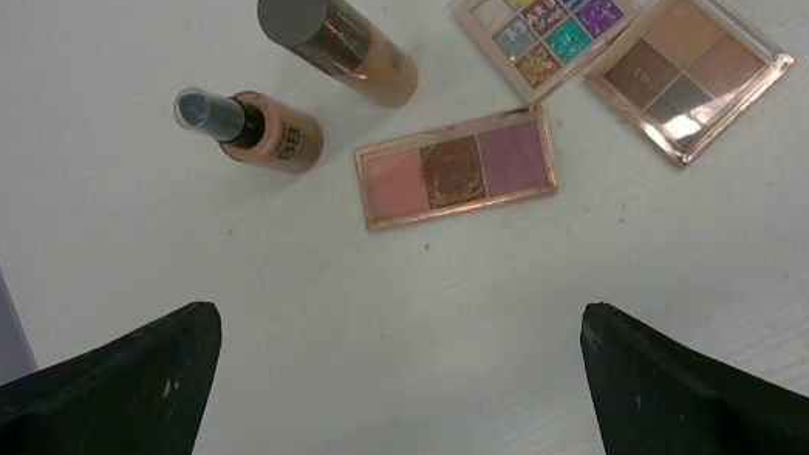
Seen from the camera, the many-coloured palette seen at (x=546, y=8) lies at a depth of 30.8 cm.
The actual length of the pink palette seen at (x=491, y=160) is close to 10.4 cm.
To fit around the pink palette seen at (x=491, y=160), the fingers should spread 4.5 cm.
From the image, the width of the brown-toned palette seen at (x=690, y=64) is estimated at 6.8 cm.
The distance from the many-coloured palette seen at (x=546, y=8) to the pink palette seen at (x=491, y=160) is 8.2 cm.
